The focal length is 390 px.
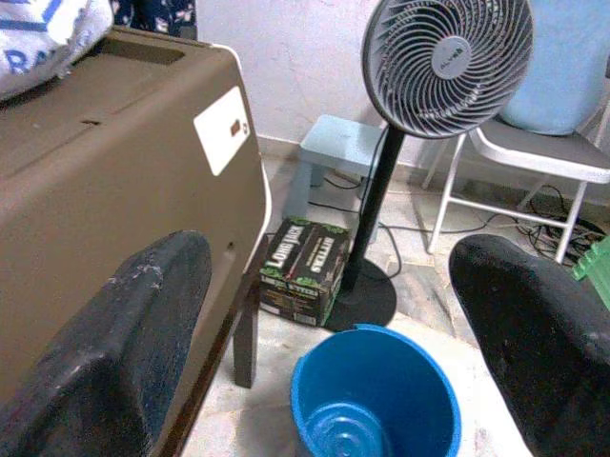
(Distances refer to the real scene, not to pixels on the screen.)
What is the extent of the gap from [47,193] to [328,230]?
0.854m

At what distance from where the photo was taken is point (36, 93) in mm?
281

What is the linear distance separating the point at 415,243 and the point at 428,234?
7.9 centimetres

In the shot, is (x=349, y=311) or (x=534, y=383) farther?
(x=349, y=311)

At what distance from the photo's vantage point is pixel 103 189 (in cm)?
20.4

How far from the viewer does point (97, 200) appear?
201 mm

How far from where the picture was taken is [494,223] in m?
1.419

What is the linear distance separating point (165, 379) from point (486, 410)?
97.9cm

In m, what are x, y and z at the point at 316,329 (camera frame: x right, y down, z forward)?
(0.022, 0.251, 0.961)

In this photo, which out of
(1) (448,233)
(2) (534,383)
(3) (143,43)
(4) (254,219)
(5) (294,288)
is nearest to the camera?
(2) (534,383)

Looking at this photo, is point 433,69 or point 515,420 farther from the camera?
point 433,69

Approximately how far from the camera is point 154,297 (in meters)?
0.067

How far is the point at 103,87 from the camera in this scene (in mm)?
293

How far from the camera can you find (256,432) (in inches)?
30.75

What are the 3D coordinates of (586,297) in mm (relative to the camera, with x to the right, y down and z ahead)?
(47, 12, 65)

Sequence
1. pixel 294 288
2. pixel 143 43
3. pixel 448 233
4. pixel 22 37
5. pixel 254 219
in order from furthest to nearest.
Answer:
pixel 448 233, pixel 294 288, pixel 254 219, pixel 143 43, pixel 22 37

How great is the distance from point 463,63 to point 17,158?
0.585 metres

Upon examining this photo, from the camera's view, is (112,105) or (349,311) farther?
(349,311)

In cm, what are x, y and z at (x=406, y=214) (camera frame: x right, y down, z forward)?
(34.7, -5.0, 136.8)

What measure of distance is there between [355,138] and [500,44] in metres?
0.626

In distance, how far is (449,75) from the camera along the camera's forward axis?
1.941 ft

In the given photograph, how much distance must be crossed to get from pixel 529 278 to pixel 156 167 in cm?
22.6

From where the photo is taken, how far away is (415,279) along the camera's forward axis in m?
1.140
